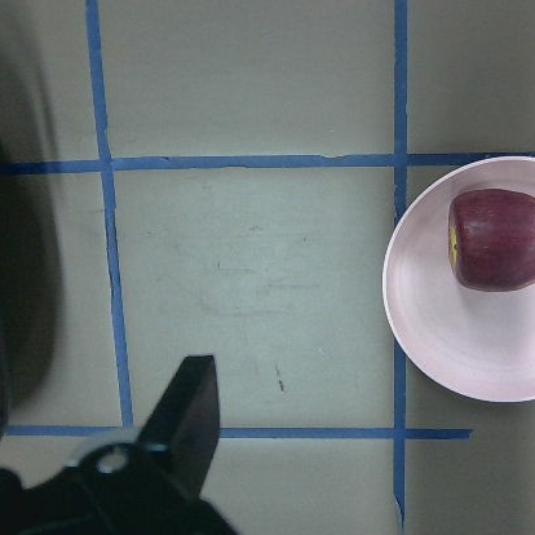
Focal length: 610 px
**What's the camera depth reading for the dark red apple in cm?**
41.2

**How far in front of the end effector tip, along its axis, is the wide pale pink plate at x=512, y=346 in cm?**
32.8

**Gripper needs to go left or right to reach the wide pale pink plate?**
right

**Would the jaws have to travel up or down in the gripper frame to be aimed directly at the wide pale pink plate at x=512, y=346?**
down

